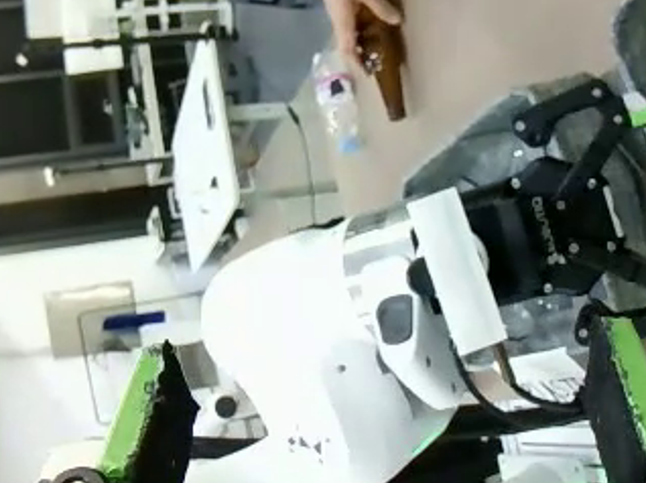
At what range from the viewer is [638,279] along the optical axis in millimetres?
391

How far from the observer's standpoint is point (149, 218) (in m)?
6.20

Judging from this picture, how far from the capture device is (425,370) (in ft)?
1.30

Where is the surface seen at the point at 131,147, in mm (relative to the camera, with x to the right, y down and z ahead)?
(-1606, -767, 5994)

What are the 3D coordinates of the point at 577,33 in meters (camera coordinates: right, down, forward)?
(0.233, -0.189, 0.630)

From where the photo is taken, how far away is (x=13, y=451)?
536.5 cm

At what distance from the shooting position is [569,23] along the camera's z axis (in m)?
0.64

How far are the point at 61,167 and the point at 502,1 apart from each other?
5.70 meters

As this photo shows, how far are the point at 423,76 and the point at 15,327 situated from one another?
5536mm

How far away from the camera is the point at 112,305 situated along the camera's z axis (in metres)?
5.93

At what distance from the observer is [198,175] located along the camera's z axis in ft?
8.41

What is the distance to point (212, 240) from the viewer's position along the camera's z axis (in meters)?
2.55

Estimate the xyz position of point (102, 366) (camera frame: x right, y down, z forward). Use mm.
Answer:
(-1780, 1026, 5763)

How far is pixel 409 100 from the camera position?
0.98 meters
